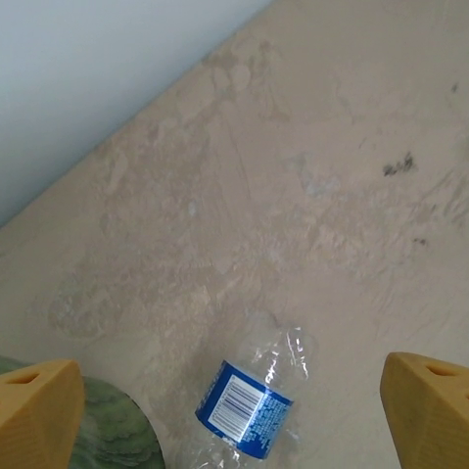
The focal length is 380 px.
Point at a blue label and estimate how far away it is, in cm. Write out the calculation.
Pixel: (241, 410)
Edges: (208, 391), (277, 432)
Size in pixels = sqrt((277 - 208)^2 + (432 - 391)^2) = 80 px
Physical size: about 5.2 cm
Depth = focal length * physical size / size in pixels = 380 * 5.2 / 80 = 24.7 cm
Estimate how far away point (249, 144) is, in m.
0.40
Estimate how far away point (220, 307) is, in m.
0.33
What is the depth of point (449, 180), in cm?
32.6
